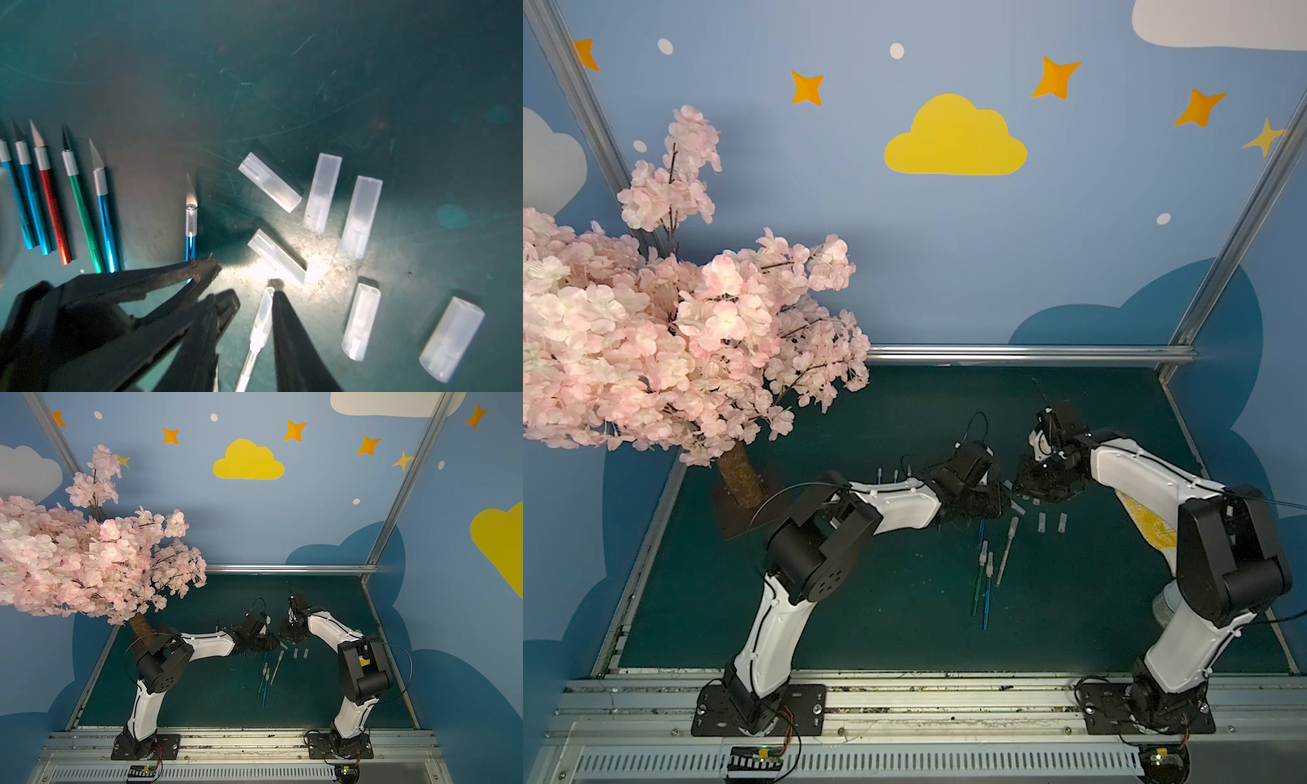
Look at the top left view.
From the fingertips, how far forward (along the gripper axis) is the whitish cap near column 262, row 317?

The gripper's remaining advance to be level with the whitish cap near column 262, row 317 is 3.5 centimetres.

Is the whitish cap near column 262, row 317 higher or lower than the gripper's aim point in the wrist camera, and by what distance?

Measured in the wrist cam image, the whitish cap near column 262, row 317's vertical distance from the end effector's aim line is 5.7 centimetres down.

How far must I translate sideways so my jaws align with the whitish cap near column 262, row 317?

The TCP must translate sideways to align with the whitish cap near column 262, row 317, by 1.4 centimetres to the right.

